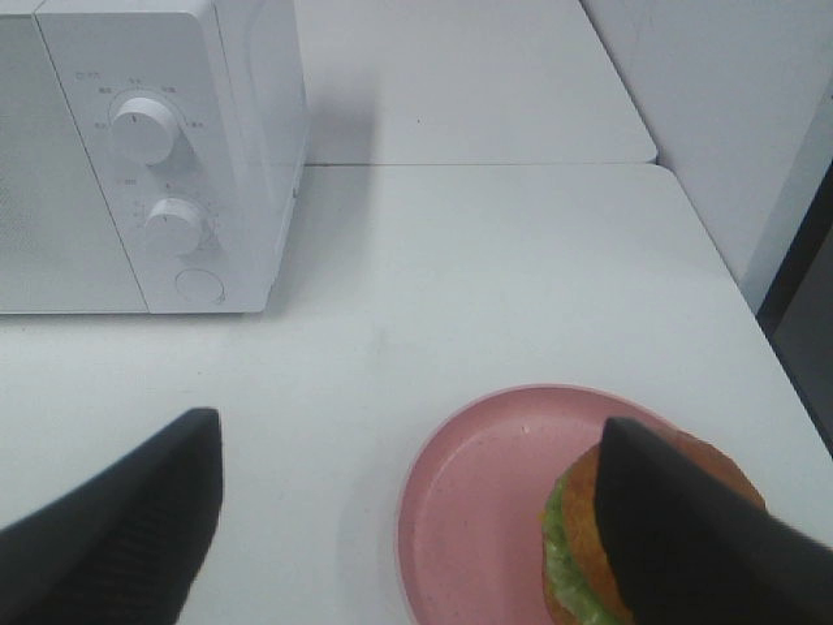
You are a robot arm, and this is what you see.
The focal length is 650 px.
Question: sideways and vertical correction to aim the gripper at the burger at (581, 543)?
[A] 8 centimeters to the left; 15 centimeters up
[B] 8 centimeters to the right; 15 centimeters down
[C] 8 centimeters to the left; 15 centimeters down
[D] 8 centimeters to the right; 15 centimeters up
Answer: [B]

Question: sideways and vertical correction to aim the gripper at the pink plate at (482, 500)?
[A] 5 centimeters to the left; 20 centimeters down
[B] 5 centimeters to the left; 20 centimeters up
[C] 5 centimeters to the right; 20 centimeters down
[D] 5 centimeters to the right; 20 centimeters up
Answer: [C]

Question: If the hand keeps moving straight where it points, how far until the fingertips are level with the burger at (581, 543)?
[A] 59 centimeters
[B] 29 centimeters
[C] 14 centimeters
Answer: [C]

Question: camera to the pink plate at (482, 500) distance pls
[A] 19 centimeters
[B] 41 centimeters
Answer: [B]

